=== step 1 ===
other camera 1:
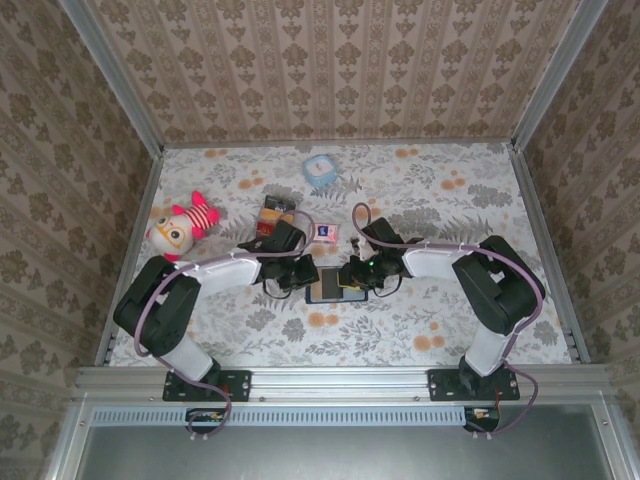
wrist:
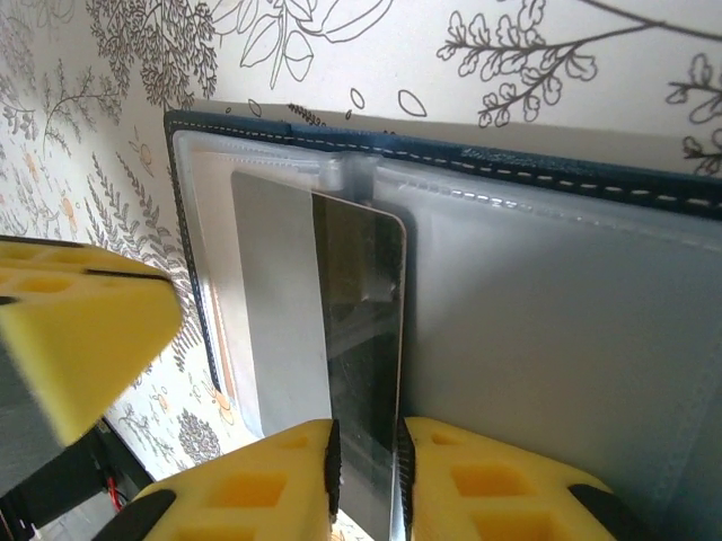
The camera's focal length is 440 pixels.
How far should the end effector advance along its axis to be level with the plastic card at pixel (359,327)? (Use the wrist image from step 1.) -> 8 mm from the fingertips.
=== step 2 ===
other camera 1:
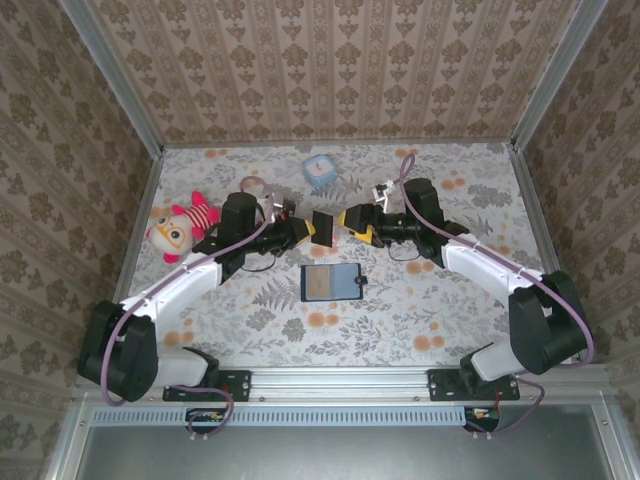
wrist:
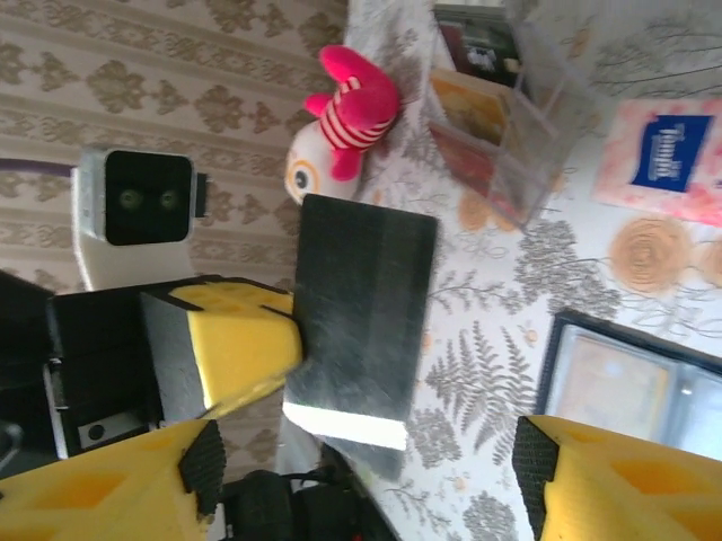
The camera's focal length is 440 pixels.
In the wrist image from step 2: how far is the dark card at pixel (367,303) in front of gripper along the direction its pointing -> Roughly 51 mm.
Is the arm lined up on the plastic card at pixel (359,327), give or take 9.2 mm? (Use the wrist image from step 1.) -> No
